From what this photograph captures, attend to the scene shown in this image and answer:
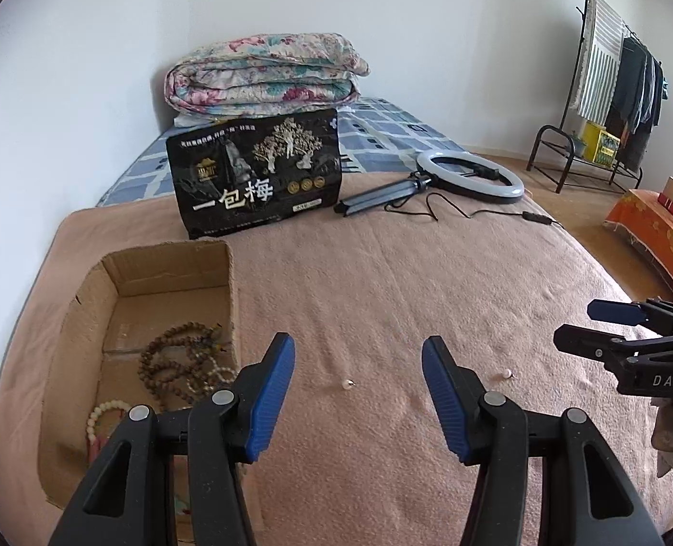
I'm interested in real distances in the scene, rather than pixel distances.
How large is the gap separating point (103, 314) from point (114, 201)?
14.88 inches

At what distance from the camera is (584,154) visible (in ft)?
4.54

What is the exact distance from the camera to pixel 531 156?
158.5 cm

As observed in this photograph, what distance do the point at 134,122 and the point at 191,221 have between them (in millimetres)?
639

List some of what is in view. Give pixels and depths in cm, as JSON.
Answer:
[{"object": "cardboard box", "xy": [115, 270], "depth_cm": 26.5}]

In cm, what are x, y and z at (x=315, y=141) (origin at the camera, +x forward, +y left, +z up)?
(38.4, 3.2, 18.3)

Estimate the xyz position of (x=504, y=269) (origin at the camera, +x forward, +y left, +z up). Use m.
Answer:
(0.360, -0.229, 0.004)

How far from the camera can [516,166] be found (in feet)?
5.47

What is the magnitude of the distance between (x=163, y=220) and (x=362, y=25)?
56.21 inches

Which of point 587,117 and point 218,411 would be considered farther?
point 587,117

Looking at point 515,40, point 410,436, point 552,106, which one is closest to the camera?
point 410,436

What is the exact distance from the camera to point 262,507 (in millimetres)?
159

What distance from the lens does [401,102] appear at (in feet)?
4.76

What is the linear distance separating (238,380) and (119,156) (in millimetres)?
828

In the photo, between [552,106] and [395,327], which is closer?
[395,327]

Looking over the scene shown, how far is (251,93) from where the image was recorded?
2.853ft

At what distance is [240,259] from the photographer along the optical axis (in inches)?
13.90

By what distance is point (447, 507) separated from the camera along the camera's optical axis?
0.16 metres
